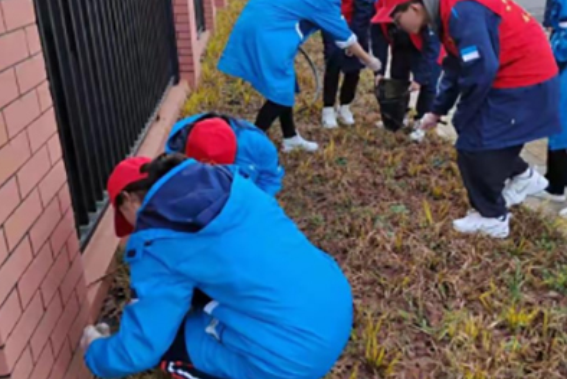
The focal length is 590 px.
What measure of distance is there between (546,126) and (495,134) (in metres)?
0.28

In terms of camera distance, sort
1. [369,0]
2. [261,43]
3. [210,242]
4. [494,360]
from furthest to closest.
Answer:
[369,0] > [261,43] > [494,360] > [210,242]

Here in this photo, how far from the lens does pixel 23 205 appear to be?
1.66m

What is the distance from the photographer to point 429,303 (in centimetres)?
277

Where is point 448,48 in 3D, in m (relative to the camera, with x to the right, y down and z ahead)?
(0.83, -0.71, 2.91)

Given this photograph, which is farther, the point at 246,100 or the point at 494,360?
the point at 246,100

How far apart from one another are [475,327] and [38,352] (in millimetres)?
1673

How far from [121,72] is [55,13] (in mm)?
1092

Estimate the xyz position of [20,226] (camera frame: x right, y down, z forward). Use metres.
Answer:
(-0.71, 0.10, 1.64)

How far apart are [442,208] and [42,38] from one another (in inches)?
94.4

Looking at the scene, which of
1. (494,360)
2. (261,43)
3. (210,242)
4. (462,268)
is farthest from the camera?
(261,43)

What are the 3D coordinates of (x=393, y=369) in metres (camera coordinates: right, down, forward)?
(0.43, 0.70, 2.34)

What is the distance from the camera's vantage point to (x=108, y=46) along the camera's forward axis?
336 centimetres

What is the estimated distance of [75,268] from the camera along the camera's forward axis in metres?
2.11

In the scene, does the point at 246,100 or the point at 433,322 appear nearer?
the point at 433,322

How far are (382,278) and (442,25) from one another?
4.15 feet

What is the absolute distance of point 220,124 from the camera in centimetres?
236

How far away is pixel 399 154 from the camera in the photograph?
4529 millimetres

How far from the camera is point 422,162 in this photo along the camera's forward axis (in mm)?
4432

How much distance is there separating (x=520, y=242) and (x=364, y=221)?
2.86 feet

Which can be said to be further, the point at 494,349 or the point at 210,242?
the point at 494,349

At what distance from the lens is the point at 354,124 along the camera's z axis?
5.30 m

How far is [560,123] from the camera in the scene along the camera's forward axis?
10.1 ft
